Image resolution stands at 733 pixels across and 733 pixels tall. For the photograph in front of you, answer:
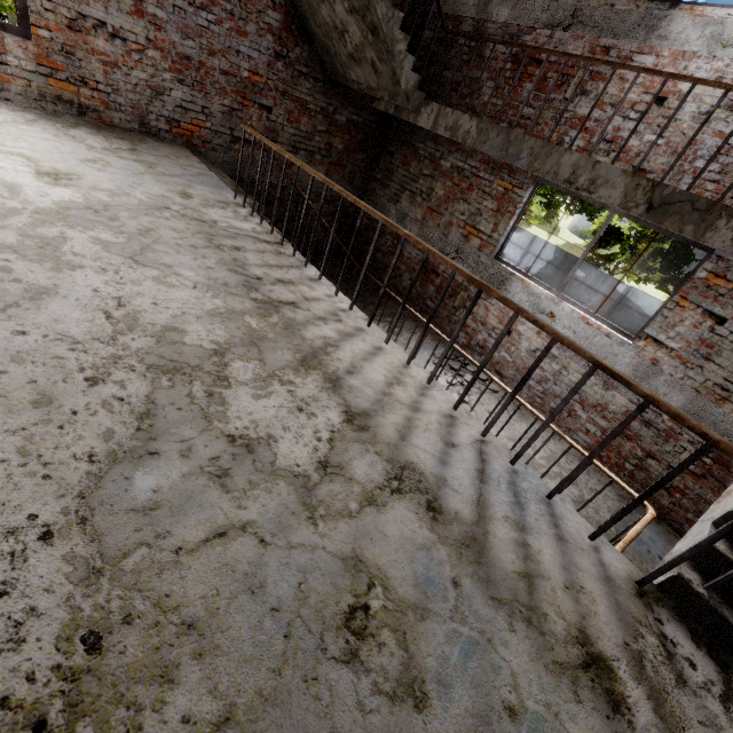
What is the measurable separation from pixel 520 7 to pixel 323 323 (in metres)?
6.41

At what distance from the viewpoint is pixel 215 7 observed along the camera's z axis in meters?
5.13

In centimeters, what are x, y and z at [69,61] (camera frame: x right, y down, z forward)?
(-377, -387, 464)

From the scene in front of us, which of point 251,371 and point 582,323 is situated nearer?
point 251,371

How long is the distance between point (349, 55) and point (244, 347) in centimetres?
555

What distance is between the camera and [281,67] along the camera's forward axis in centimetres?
603

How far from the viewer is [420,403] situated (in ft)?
8.05

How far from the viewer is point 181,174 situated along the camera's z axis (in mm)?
4617

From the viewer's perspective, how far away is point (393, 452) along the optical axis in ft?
6.57

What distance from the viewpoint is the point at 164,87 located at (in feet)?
17.5

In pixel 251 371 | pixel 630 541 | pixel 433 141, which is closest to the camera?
pixel 251 371

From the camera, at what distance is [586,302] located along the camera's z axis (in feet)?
65.0

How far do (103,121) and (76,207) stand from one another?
3.37m

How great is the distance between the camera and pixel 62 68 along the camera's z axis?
183 inches

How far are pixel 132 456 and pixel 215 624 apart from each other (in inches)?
28.9

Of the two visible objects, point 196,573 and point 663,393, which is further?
point 663,393

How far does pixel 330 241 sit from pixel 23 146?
3270 millimetres

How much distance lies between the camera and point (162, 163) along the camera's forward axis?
4.72 meters

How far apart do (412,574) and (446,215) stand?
6.84m

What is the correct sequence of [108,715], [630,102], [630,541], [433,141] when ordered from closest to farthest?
[108,715] < [630,541] < [630,102] < [433,141]

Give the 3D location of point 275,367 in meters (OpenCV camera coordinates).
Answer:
(-0.56, 0.00, 2.24)

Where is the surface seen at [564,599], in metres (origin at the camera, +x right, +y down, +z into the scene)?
(0.88, 1.04, 1.64)
